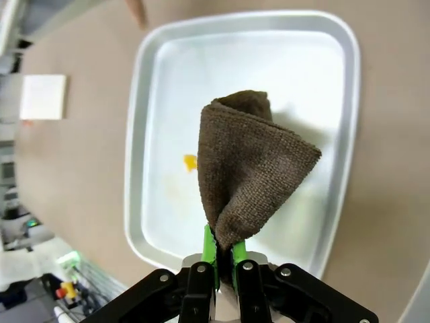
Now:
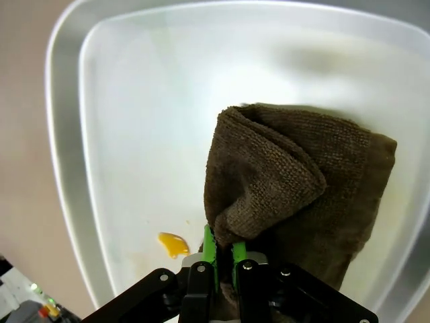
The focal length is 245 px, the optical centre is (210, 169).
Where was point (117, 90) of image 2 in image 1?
[176, 77]
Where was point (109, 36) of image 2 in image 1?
[174, 49]
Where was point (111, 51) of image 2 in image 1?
[175, 57]
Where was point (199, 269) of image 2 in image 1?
on the gripper
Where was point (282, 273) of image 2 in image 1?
on the gripper
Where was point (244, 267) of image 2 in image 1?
on the gripper
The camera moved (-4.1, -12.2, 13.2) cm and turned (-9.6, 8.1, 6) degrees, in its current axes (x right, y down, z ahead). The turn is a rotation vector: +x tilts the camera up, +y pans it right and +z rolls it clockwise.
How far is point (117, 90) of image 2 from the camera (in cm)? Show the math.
Same point in image 1: (176, 77)
Lens distortion: too large to triangulate
Depth by eye ≈ 18.3 cm
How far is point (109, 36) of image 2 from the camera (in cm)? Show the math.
Same point in image 1: (174, 49)
Lens distortion: too large to triangulate
Depth by eye ≈ 16.8 cm
